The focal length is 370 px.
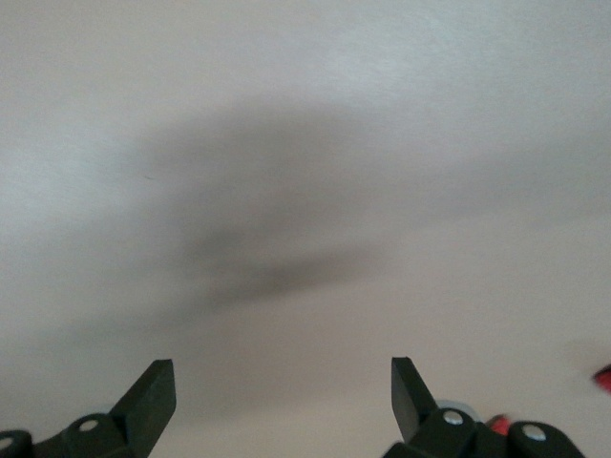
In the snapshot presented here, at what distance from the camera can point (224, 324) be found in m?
0.316

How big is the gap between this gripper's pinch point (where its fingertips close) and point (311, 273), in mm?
135

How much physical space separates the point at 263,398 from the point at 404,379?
0.248 m

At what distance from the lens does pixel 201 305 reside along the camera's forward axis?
0.310 metres

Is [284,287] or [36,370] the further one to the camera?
[36,370]

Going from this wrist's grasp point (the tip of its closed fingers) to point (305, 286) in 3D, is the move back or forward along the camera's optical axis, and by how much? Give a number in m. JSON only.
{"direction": "forward", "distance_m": 0.136}

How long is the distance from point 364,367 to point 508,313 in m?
0.128

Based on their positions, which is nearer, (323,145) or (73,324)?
(323,145)

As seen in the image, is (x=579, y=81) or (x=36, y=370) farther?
(x=36, y=370)

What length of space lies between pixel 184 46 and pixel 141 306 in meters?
0.209

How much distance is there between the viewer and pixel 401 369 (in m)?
0.136

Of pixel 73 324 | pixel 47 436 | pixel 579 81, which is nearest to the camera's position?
pixel 579 81

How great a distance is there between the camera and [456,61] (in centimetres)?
23.7

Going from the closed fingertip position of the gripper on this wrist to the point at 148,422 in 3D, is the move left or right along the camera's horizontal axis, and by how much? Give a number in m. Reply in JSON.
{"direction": "left", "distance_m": 0.043}

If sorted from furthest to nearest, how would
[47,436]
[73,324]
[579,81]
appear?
1. [47,436]
2. [73,324]
3. [579,81]

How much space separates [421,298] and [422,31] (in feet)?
0.634

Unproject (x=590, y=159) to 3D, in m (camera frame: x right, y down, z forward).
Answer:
(0.196, -0.049, 0.253)

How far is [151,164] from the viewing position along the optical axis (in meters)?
0.270

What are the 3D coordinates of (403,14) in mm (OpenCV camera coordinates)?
(60, -135, 229)

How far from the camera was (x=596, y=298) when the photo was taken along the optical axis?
11.41 inches

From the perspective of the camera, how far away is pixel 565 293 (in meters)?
0.290

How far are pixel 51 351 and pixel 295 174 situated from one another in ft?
0.917

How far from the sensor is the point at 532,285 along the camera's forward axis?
0.289 m

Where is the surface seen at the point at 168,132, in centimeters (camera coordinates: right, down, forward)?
(-9.9, -7.0, 26.1)

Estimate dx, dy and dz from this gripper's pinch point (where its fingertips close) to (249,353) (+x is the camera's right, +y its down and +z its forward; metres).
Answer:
(-0.041, 0.049, 0.161)

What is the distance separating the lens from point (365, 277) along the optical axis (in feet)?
0.966

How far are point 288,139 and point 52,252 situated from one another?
216mm
